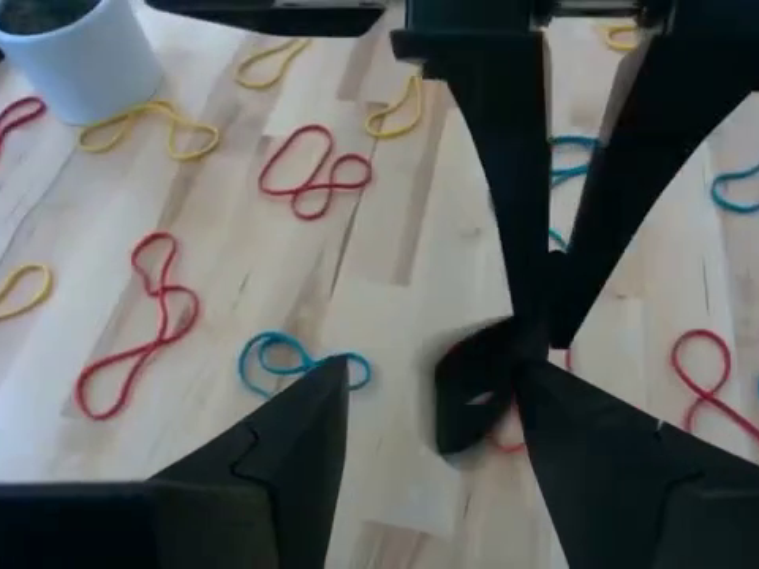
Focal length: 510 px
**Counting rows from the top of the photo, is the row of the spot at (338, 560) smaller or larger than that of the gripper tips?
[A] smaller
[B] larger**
B

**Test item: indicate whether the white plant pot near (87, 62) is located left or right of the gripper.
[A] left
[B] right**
A

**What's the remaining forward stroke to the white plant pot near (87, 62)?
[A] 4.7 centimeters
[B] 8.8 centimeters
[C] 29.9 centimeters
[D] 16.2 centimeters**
C

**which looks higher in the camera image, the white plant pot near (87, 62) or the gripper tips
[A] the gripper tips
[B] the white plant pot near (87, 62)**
B

